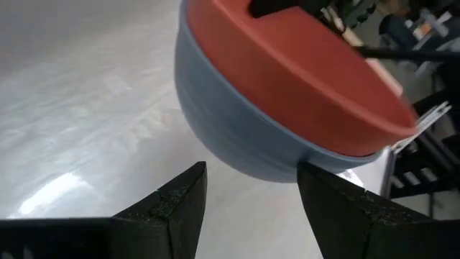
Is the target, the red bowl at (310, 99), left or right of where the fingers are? Relative to the gripper, the red bowl at (310, 99) is on the right.
